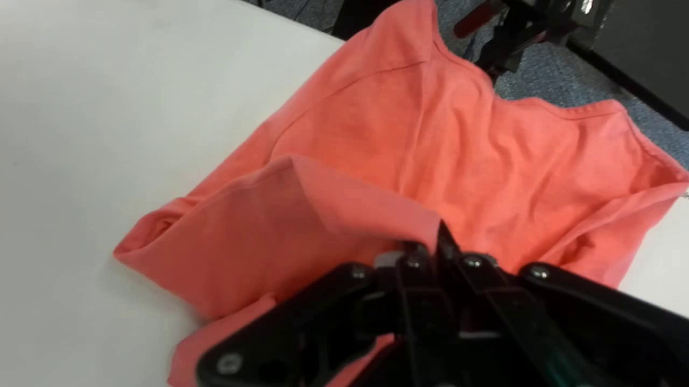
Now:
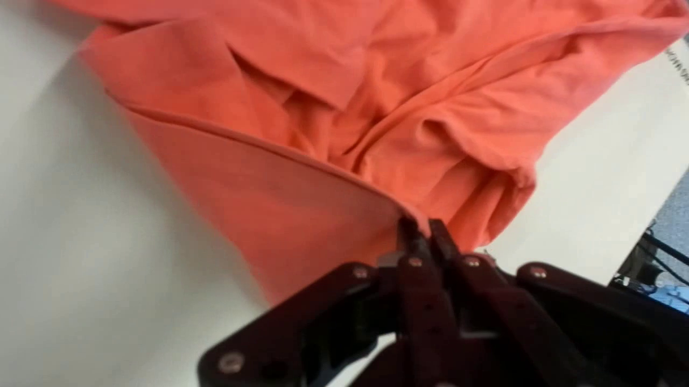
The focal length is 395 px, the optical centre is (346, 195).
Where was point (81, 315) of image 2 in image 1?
out of view
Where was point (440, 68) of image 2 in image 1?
hidden
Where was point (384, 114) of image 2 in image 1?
hidden
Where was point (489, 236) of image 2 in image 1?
out of view
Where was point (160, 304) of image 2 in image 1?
out of view
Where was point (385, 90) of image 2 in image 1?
hidden
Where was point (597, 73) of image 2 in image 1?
[623, 253]
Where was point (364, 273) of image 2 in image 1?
on the gripper
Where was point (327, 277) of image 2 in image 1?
on the gripper
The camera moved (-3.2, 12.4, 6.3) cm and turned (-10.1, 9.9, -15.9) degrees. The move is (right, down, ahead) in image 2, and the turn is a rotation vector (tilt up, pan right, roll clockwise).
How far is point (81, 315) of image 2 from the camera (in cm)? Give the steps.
Match in image 1: out of view, so can't triangulate
Depth by eye ~ 22.4 cm
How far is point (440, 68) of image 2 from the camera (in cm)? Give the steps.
Match in image 1: hidden, so can't triangulate
Depth by eye ~ 25.0 cm
